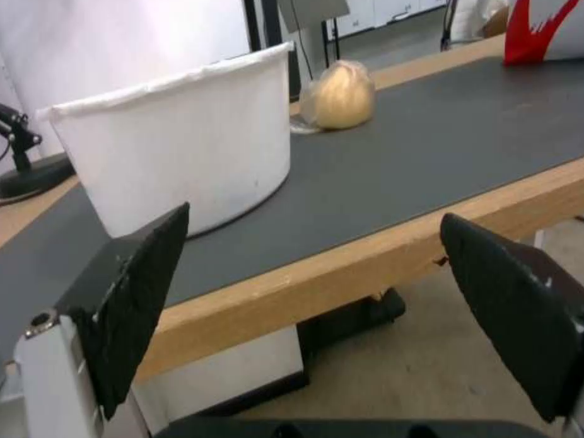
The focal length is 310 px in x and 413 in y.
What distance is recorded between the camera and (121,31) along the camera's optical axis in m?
0.729

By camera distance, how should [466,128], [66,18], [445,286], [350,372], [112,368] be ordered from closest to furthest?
[112,368], [466,128], [66,18], [350,372], [445,286]

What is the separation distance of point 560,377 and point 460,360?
117.4cm

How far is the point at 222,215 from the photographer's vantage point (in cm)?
26.8

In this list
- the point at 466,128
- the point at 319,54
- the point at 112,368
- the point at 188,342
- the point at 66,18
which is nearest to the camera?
the point at 112,368

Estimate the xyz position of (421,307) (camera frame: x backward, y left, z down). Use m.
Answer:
(-1.282, -0.543, 0.277)

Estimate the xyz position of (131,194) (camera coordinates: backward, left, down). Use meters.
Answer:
(-0.237, 0.125, -0.014)

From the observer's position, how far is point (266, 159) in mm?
280

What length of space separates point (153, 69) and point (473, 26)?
6.674 ft

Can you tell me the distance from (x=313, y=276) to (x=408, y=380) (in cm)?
100.8

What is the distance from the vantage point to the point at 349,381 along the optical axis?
1.093m

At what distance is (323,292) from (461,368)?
1063mm

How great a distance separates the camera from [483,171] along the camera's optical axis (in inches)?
9.72

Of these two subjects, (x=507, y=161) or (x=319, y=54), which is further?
(x=319, y=54)

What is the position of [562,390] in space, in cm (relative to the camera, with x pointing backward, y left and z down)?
(-7.1, -6.3, 3.0)

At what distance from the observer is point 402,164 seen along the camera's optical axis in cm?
29.0

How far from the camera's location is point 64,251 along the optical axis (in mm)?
290

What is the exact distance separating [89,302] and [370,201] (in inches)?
8.26

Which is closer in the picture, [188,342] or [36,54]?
[188,342]

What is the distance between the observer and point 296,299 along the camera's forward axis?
20.3 cm

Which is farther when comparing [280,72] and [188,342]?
[280,72]

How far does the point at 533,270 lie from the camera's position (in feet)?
0.267

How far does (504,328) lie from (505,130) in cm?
27.5
